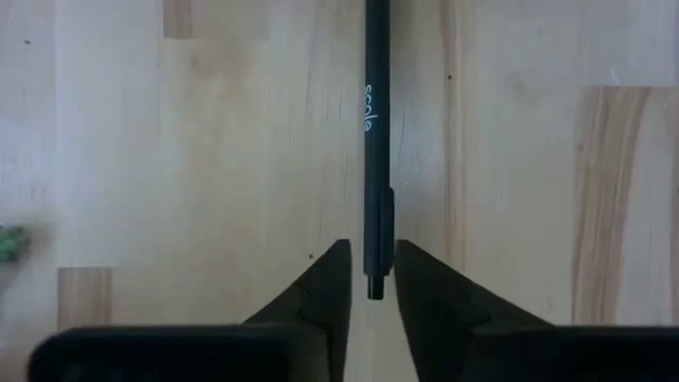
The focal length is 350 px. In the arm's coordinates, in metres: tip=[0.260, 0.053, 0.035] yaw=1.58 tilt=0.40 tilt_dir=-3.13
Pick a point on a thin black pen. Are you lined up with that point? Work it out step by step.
Thin black pen: pixel (377, 139)
Spot straight below the gripper: (371, 251)
Gap right in the picture ≈ 0.003 m
Gap up in the picture ≈ 0.040 m
Picture right, in the arm's axes = (cos(yaw), sin(yaw)) = (cos(1.58), sin(1.58)) = (-0.009, 1.000)
Picture up, in the arm's axes = (-sin(yaw), cos(yaw)) = (-1.000, -0.009)
Move = gap right × picture right + gap up × picture up = 0.003 × (-0.009, 1.000) + 0.040 × (-1.000, -0.009) = (-0.040, 0.003) m
Target = tip + move = (0.260, 0.053) + (-0.040, 0.003) = (0.220, 0.056) m
Distance to move = √((-0.040)² + 0.003²) = 0.040 m
Lined up (within 0.02 m)? 0.040 ≥ 0.02, so no
